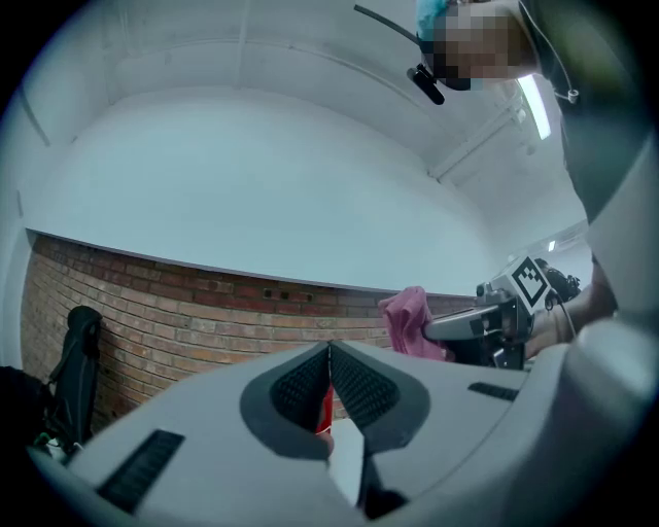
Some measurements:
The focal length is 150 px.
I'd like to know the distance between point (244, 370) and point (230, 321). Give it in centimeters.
65.5
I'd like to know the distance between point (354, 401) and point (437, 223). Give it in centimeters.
149.1
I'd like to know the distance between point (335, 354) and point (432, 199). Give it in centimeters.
171.2
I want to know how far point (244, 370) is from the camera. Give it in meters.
0.065
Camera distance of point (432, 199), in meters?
1.284
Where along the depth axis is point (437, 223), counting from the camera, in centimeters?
116.0
